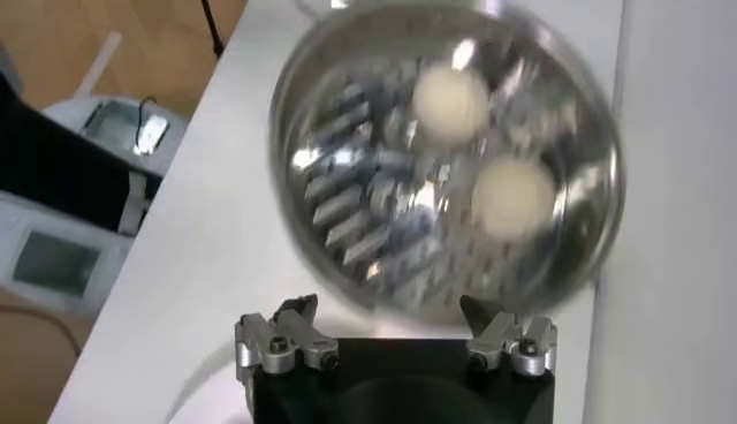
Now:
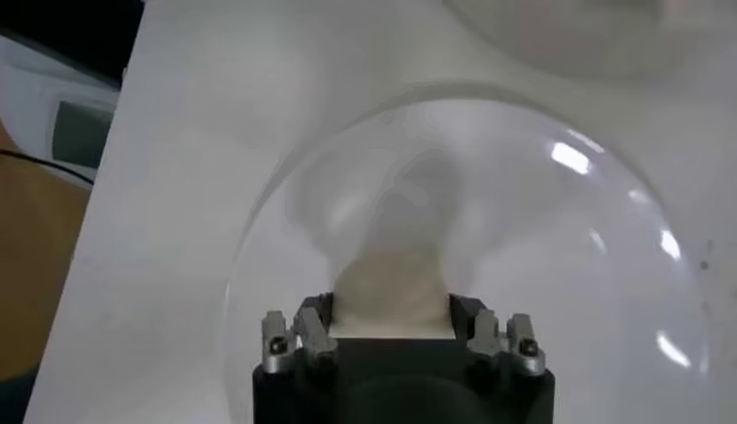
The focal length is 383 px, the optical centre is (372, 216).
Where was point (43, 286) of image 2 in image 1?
out of view
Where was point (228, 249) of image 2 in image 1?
out of view
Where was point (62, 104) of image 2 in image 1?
[33, 233]
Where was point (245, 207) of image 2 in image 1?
[169, 398]
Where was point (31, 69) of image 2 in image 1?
[10, 200]
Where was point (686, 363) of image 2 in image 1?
out of view
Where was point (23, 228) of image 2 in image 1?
out of view
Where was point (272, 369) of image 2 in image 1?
on the gripper
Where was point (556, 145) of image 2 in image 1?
hidden
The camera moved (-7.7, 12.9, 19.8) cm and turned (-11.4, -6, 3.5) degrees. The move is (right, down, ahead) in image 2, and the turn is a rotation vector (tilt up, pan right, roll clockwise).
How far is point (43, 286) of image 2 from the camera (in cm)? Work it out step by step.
Match in image 1: out of view, so can't triangulate
Depth by eye: about 101.0 cm
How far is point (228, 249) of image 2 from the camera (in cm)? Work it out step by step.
Match in image 1: out of view, so can't triangulate
Depth by eye: about 26.6 cm
